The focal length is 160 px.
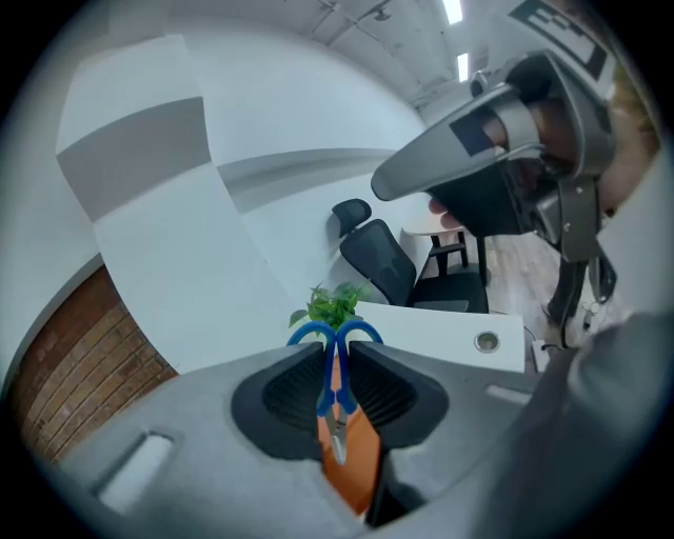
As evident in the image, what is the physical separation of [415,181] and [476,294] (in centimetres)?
99.5

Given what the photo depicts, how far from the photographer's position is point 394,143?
1351mm

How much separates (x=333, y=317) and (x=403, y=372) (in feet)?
1.422

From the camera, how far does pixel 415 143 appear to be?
6.4 centimetres

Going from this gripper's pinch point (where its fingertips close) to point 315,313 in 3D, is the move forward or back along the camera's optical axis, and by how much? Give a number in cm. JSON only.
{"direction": "forward", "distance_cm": 38.4}

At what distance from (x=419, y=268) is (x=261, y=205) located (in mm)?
1779

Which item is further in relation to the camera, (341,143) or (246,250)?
(341,143)

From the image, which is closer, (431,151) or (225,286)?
(431,151)

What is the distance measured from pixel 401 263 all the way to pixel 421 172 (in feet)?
3.394

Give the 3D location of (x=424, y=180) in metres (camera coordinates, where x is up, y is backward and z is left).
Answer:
(0.047, -0.074, -0.048)

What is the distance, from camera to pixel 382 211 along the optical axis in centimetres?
131.8

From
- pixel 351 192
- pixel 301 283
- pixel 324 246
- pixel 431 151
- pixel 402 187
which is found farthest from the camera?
pixel 351 192

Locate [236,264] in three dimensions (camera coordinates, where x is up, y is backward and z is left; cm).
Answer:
(0.5, -42.1, 29.5)

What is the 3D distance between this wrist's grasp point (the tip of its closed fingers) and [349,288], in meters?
0.376

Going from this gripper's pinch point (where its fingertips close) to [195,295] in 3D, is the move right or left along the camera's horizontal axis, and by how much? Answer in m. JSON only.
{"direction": "left", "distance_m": 0.388}

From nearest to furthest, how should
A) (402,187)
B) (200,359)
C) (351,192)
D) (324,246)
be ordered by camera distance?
1. (402,187)
2. (200,359)
3. (324,246)
4. (351,192)

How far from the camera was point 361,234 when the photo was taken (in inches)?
37.61

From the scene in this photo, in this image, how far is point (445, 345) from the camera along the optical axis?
32.9cm

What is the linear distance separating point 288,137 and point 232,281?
0.644 m

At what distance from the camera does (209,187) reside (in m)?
0.367

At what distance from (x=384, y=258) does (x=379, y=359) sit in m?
0.933

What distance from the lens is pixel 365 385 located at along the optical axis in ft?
0.284

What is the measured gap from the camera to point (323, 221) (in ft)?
2.891

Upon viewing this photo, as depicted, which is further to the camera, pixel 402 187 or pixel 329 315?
pixel 329 315

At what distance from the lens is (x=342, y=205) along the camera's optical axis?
0.907m

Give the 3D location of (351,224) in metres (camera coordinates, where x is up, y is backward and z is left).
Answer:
(0.250, -0.924, -0.086)

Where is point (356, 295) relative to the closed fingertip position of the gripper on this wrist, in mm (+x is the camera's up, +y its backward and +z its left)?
(-30, -343, -49)
